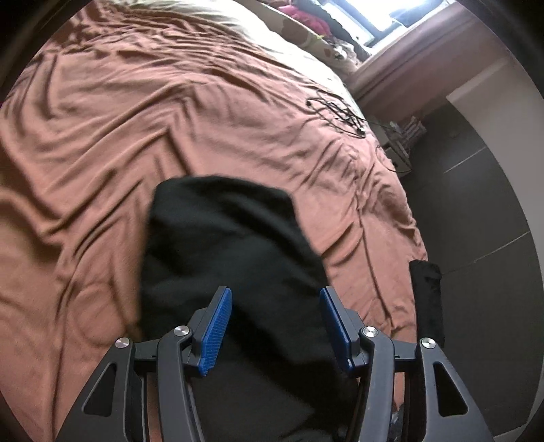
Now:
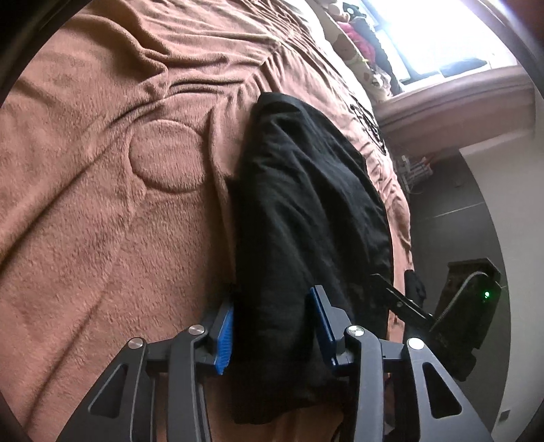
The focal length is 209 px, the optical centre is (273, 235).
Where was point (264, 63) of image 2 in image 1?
[168, 128]
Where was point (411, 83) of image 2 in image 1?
[377, 44]
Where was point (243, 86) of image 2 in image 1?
[141, 187]
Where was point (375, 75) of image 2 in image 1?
[336, 49]
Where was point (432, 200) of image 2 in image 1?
[433, 158]
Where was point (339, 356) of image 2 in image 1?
on the gripper
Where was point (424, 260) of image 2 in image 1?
[440, 224]
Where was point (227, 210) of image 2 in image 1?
hidden
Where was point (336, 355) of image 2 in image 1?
on the gripper
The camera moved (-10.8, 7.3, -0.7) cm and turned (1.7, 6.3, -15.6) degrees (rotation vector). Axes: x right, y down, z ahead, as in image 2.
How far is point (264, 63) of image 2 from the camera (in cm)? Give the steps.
In image 1: (168, 128)
Lens distortion: too large to triangulate
Depth by eye ~ 22.6 cm
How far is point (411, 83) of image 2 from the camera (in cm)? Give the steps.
In image 1: (377, 44)
Lens distortion: too large to triangulate
Depth by eye ~ 153.1 cm
